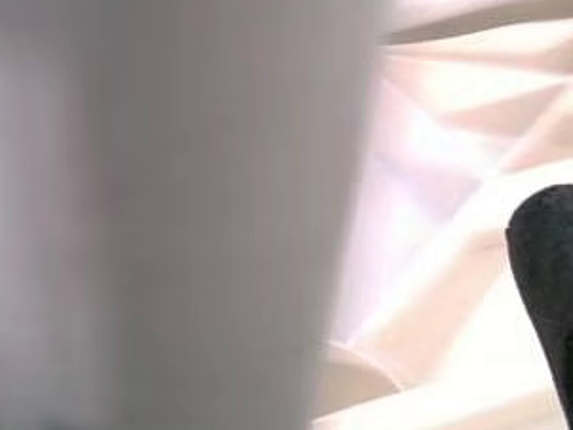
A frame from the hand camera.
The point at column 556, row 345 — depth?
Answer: 3.5 inches
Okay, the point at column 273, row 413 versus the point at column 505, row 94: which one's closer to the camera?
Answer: the point at column 273, row 413
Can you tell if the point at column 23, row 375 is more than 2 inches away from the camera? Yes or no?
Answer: yes
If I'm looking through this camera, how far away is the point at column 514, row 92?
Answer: 15.0 inches
